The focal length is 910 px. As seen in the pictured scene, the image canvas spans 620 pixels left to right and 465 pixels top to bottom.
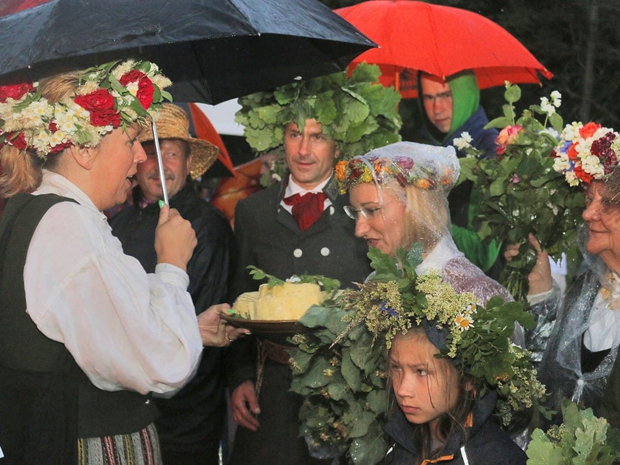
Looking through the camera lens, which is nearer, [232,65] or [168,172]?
[232,65]

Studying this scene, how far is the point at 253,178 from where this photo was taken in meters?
7.47

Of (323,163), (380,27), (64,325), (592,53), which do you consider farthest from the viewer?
(592,53)

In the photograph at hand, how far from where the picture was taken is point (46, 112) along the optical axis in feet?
10.6

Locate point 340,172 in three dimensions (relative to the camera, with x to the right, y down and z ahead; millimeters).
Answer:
(144, -285, 4362)

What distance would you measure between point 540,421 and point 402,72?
342cm

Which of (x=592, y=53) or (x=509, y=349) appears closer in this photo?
(x=509, y=349)

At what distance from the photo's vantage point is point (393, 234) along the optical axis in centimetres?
414

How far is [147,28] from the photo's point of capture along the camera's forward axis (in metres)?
3.19

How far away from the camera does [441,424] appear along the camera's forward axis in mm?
3400

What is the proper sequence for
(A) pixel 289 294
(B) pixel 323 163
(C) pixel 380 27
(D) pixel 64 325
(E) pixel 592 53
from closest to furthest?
1. (D) pixel 64 325
2. (A) pixel 289 294
3. (B) pixel 323 163
4. (C) pixel 380 27
5. (E) pixel 592 53

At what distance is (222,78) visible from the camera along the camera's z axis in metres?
4.61

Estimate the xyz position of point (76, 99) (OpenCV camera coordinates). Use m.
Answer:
(-0.84, -0.48, 3.28)

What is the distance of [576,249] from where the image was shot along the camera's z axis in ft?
15.0

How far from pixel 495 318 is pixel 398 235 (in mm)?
1007

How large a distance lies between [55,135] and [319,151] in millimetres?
1954

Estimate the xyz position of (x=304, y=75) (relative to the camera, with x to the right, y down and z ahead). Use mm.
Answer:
(-29, -772, 4484)

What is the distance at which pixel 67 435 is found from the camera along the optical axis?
3.08m

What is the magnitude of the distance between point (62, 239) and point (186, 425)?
2377 mm

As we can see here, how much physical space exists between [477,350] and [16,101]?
1.87m

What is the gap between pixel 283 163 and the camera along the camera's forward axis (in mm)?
5412

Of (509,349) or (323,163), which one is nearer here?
(509,349)

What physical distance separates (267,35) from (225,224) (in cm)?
158
